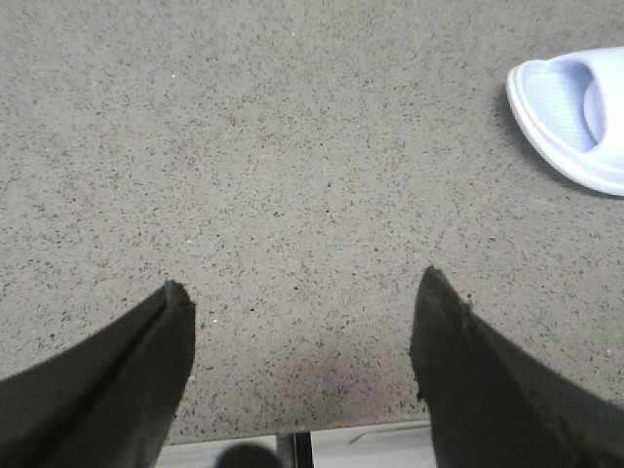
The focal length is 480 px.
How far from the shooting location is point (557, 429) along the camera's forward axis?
6.6 cm

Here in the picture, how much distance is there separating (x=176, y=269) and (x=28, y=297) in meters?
0.086

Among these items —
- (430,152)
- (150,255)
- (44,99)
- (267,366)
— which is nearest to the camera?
(267,366)

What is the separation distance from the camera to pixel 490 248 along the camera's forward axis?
0.296 metres

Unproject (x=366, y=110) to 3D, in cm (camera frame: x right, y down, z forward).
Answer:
(3.9, -7.4, 34.6)

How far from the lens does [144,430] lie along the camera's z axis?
8.9cm

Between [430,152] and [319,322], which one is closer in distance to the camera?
[319,322]

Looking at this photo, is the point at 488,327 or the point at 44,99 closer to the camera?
the point at 488,327

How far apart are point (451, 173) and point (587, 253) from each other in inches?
3.73

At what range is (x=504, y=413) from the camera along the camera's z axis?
0.259 feet

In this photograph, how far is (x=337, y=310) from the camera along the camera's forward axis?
27.8 cm

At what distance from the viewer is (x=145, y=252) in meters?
0.296

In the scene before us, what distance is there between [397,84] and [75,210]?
9.46 inches

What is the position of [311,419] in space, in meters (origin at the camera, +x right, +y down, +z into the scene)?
(-0.001, 0.109, 0.252)

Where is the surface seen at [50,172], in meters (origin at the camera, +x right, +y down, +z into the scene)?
(-0.176, -0.027, 0.324)

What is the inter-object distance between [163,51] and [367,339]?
26.7 centimetres

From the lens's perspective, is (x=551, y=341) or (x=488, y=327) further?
(x=551, y=341)

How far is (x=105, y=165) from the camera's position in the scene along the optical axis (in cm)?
32.6

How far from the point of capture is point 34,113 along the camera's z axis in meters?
0.347

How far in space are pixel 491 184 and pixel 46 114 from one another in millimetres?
315

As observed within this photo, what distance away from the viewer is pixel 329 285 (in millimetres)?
285

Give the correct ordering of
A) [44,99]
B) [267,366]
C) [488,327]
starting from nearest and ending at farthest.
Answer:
[488,327], [267,366], [44,99]

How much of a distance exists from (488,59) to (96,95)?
0.296 metres
